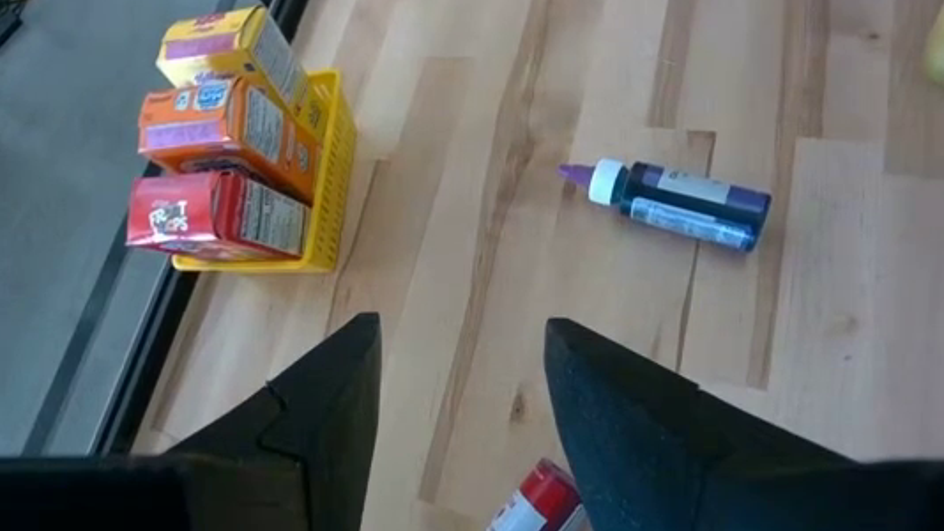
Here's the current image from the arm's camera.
- How much is the width of the purple-capped bottle?
- ~33 mm.
- From this vantage point, how far off is the yellow basket at 333,174?
- ~408 mm.
- How long is the purple-capped bottle at its longest point?
- ~117 mm.
- distance from camera to the purple-capped bottle?
- ~318 mm.
